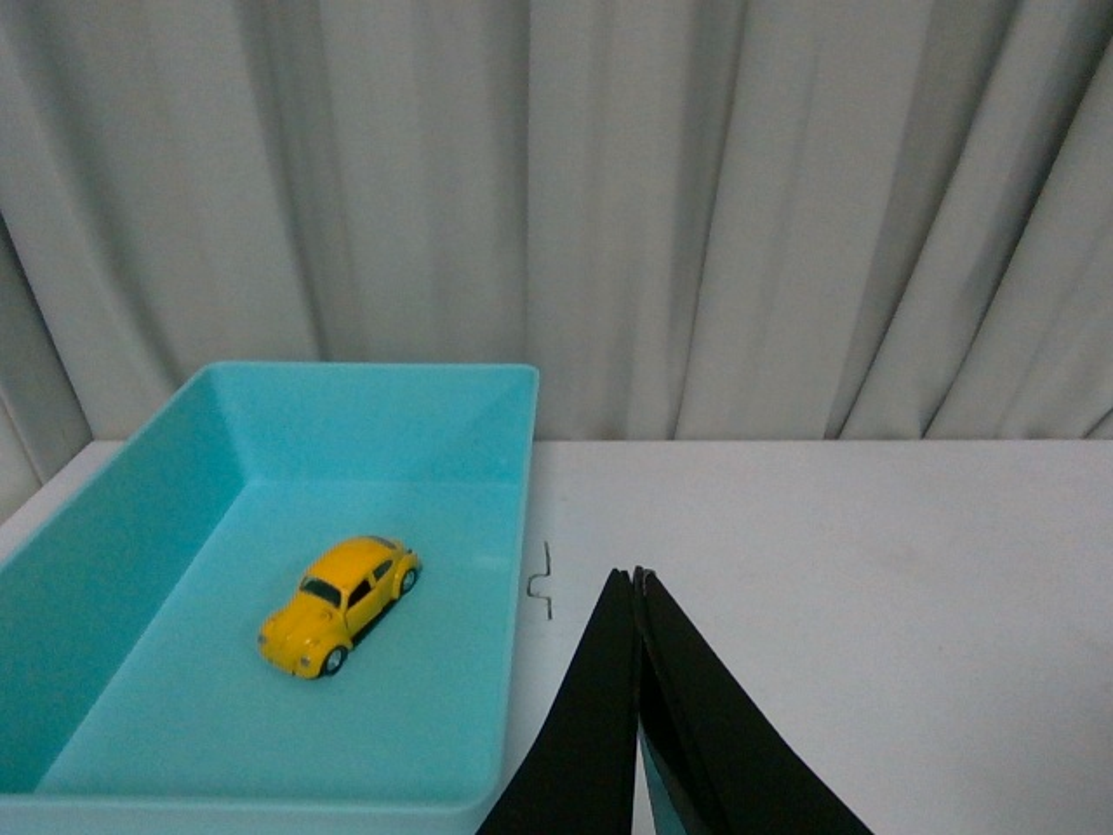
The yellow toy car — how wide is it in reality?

4.7 cm

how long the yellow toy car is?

9.6 cm

